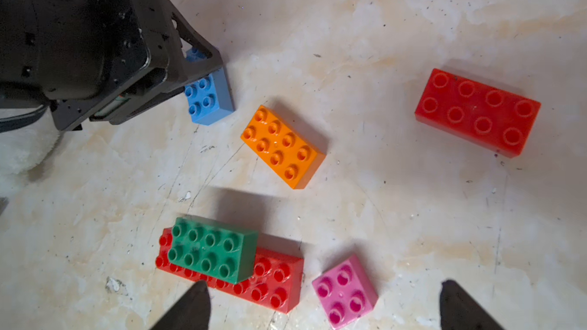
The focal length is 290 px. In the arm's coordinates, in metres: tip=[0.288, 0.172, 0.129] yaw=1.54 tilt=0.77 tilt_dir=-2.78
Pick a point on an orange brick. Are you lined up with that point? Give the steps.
Orange brick: pixel (283, 149)
Where the gripper would land if it went straight down: (380, 251)
Error right in the image: about -0.070 m
Error up in the image: about 0.070 m
Image right, in the arm's axes = (cos(yaw), sin(yaw)) = (cos(1.54), sin(1.54)) = (0.031, 1.000)
Image up, in the arm's axes = (-sin(yaw), cos(yaw)) = (-1.000, 0.031)
Move = error right * image right + error up * image up = -0.070 * (0.031, 1.000) + 0.070 * (-1.000, 0.031) = (-0.072, -0.068) m
Goal = tip + move = (0.288, 0.172) + (-0.072, -0.068) = (0.216, 0.104) m
Distance to move = sqrt((-0.072)^2 + (-0.068)^2) = 0.099 m
Lined up (within 0.02 m)? 0.099 >= 0.02, so no
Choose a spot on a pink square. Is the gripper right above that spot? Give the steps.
Pink square: pixel (346, 293)
Where the gripper would land if it went straight down: (380, 251)
Error right in the image: about -0.020 m
Error up in the image: about -0.024 m
Image right, in the arm's axes = (cos(yaw), sin(yaw)) = (cos(1.54), sin(1.54)) = (0.031, 1.000)
Image up, in the arm's axes = (-sin(yaw), cos(yaw)) = (-1.000, 0.031)
Move = error right * image right + error up * image up = -0.020 * (0.031, 1.000) + (-0.024) * (-1.000, 0.031) = (0.023, -0.021) m
Goal = tip + move = (0.288, 0.172) + (0.023, -0.021) = (0.311, 0.151) m
Distance to move = sqrt(0.023^2 + (-0.021)^2) = 0.031 m
Lined up (within 0.02 m)? 0.031 >= 0.02, so no
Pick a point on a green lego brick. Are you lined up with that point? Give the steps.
Green lego brick: pixel (213, 250)
Where the gripper would land if it went straight down: (380, 251)
Error right in the image: about -0.116 m
Error up in the image: about -0.002 m
Image right, in the arm's axes = (cos(yaw), sin(yaw)) = (cos(1.54), sin(1.54)) = (0.031, 1.000)
Image up, in the arm's axes = (-sin(yaw), cos(yaw)) = (-1.000, 0.031)
Move = error right * image right + error up * image up = -0.116 * (0.031, 1.000) + (-0.002) * (-1.000, 0.031) = (-0.002, -0.116) m
Goal = tip + move = (0.288, 0.172) + (-0.002, -0.116) = (0.286, 0.056) m
Distance to move = sqrt((-0.002)^2 + (-0.116)^2) = 0.116 m
Lined up (within 0.02 m)? 0.116 >= 0.02, so no
